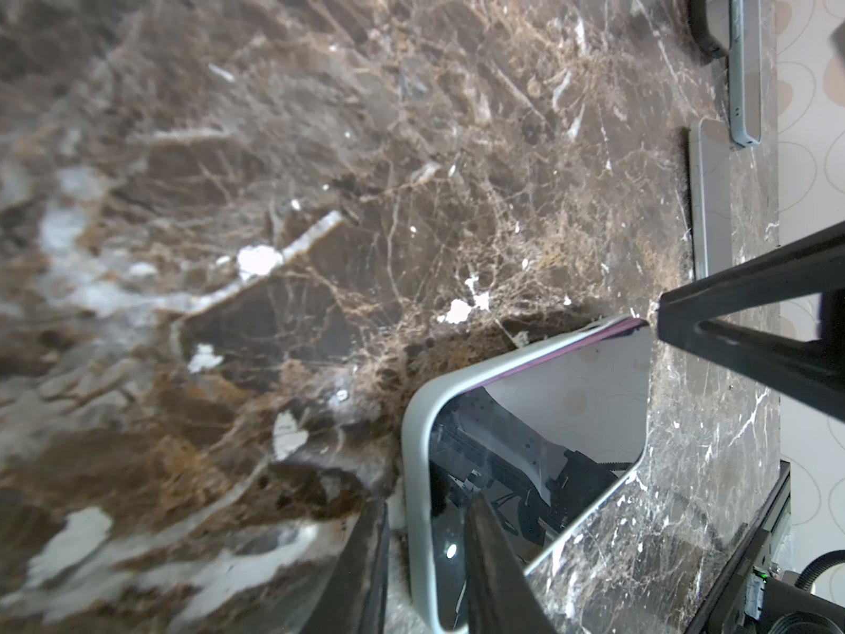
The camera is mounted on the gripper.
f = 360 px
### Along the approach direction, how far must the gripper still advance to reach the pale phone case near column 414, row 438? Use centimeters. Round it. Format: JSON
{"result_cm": 1}

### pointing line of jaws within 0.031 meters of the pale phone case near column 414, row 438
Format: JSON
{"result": true}

